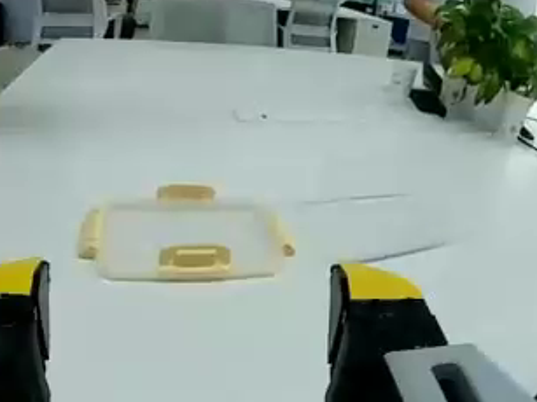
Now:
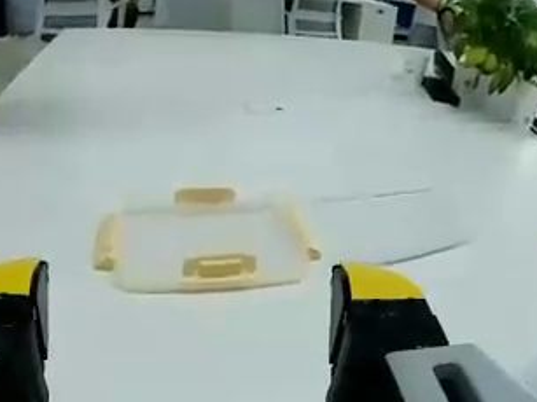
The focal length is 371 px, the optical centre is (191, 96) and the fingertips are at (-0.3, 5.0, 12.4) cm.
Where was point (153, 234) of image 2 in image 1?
[134, 227]
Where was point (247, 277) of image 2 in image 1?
[221, 268]
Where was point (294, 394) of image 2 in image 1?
[285, 387]
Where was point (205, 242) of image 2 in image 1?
[184, 236]
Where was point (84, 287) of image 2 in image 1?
[71, 276]
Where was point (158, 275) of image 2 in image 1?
[139, 265]
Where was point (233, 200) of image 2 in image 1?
[212, 197]
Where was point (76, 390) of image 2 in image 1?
[68, 379]
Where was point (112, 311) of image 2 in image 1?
[98, 300]
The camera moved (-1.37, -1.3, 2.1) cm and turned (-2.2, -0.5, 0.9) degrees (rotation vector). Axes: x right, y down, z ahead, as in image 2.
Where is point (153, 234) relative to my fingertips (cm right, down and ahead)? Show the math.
Same point in image 1: (134, 227)
Lens distortion: small
With the camera's turn undone = (134, 227) rotated by (2.2, 0.5, -0.9) degrees = (140, 212)
Disparity in y = 212 − 234 = -22 px
Pixels from centre = 212 − 96 = 116 px
Depth = (focal length × move down − pixels from centre × move ahead) / disparity = (371 × (-1.3) − 116 × 2.1) / (-22) = (-482.3 − 243.6) / (-22) = -725.9 / (-22) = 33.0 cm
Right of the camera ≈ -3.6 cm
Down from the camera ≈ 13.0 cm
From the fingertips = (right, down, depth) − fingertips = (-3.6, 13.0, 33.0) − (-0.3, 5.0, 12.4) = (-3.3, 8.0, 20.6) cm
Between the fingers? no
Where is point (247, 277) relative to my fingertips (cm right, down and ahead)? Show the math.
Same point in image 1: (221, 268)
Lens distortion: too large to triangulate
Estimated depth ≈ 27.8 cm
Right of the camera ≈ 4.7 cm
Down from the camera ≈ 14.9 cm
From the fingertips = (right, down, depth) − fingertips = (4.7, 14.9, 27.8) − (-0.3, 5.0, 12.4) = (5.0, 9.9, 15.4) cm
Between the fingers? no
